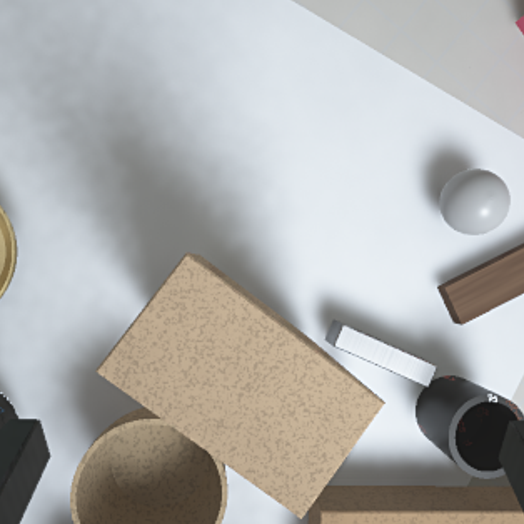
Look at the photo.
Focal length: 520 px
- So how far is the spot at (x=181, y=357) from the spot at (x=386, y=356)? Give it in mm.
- roughly 178 mm
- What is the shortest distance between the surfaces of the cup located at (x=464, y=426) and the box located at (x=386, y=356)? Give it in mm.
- roughly 10 mm
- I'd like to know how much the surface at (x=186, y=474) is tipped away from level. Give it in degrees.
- roughly 0 degrees
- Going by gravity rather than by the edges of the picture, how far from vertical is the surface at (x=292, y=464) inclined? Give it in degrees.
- roughly 90 degrees
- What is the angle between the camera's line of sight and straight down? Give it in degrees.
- roughly 5 degrees
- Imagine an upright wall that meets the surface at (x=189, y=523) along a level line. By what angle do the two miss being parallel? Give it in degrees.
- roughly 8 degrees
